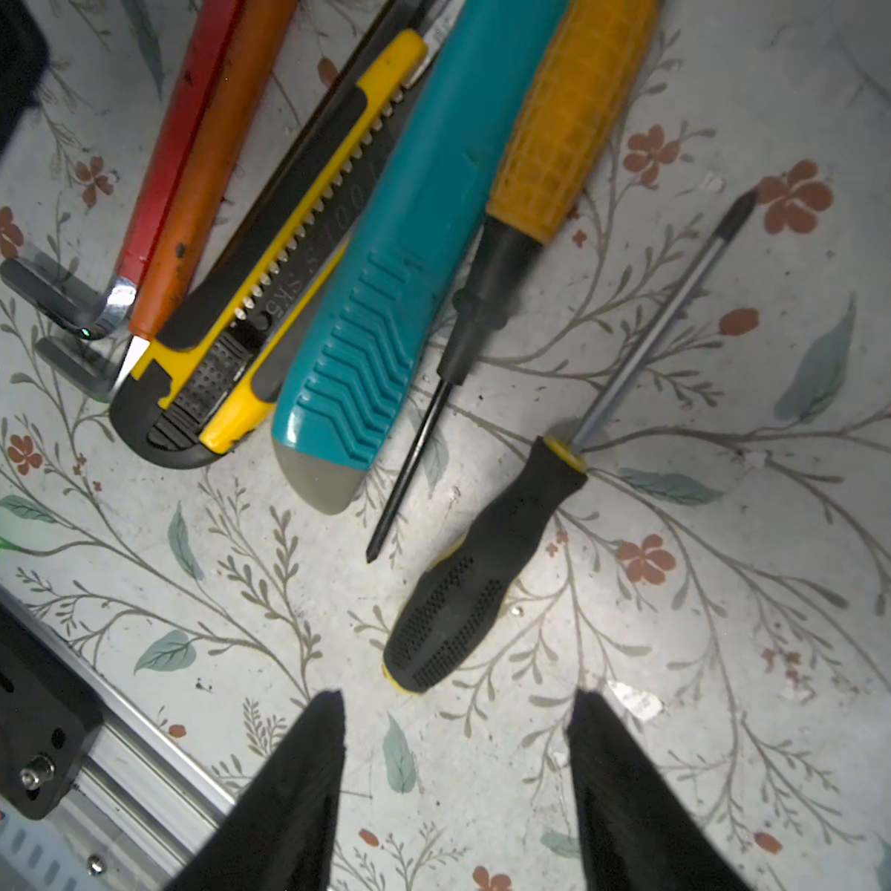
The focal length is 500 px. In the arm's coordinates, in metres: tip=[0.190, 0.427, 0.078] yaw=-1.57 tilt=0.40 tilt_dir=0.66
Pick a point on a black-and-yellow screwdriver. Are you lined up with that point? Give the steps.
Black-and-yellow screwdriver: at (452, 607)
Spot straight below the gripper: (496, 602)
Error right in the image ≈ -0.011 m
Error up in the image ≈ -0.001 m
Image right, in the arm's axes = (cos(yaw), sin(yaw)) = (cos(-1.57), sin(-1.57)) = (0.001, -1.000)
Image up, in the arm's axes = (-sin(yaw), cos(yaw)) = (1.000, 0.001)
Move = error right × image right + error up × image up = -0.011 × (0.001, -1.000) + (-0.001) × (1.000, 0.001) = (-0.001, 0.011) m
New position = tip + move = (0.190, 0.427) + (-0.001, 0.011) = (0.189, 0.438) m
Distance to move = √((-0.001)² + 0.011²) = 0.011 m
Lined up (within 0.02 m)? 0.011 < 0.02, so yes
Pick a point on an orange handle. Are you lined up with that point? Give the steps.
Orange handle: at (259, 32)
Spot straight below the gripper: (496, 602)
Error right in the image ≈ -0.069 m
Error up in the image ≈ 0.148 m
Image right, in the arm's axes = (cos(yaw), sin(yaw)) = (cos(-1.57), sin(-1.57)) = (0.001, -1.000)
Image up, in the arm's axes = (-sin(yaw), cos(yaw)) = (1.000, 0.001)
Move = error right × image right + error up × image up = -0.069 × (0.001, -1.000) + 0.148 × (1.000, 0.001) = (0.148, 0.069) m
New position = tip + move = (0.190, 0.427) + (0.148, 0.069) = (0.338, 0.496) m
Distance to move = √(0.148² + 0.069²) = 0.163 m
Lined up (within 0.02 m)? 0.163 ≥ 0.02, so no
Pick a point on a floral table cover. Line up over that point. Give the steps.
Floral table cover: at (883, 406)
Spot straight below the gripper: (496, 602)
Error right in the image ≈ 0.096 m
Error up in the image ≈ 0.052 m
Image right, in the arm's axes = (cos(yaw), sin(yaw)) = (cos(-1.57), sin(-1.57)) = (0.001, -1.000)
Image up, in the arm's axes = (-sin(yaw), cos(yaw)) = (1.000, 0.001)
Move = error right × image right + error up × image up = 0.096 × (0.001, -1.000) + 0.052 × (1.000, 0.001) = (0.052, -0.096) m
New position = tip + move = (0.190, 0.427) + (0.052, -0.096) = (0.242, 0.331) m
Distance to move = √(0.052² + (-0.096)²) = 0.109 m
Already lined up (within 0.02 m)? 0.109 ≥ 0.02, so no
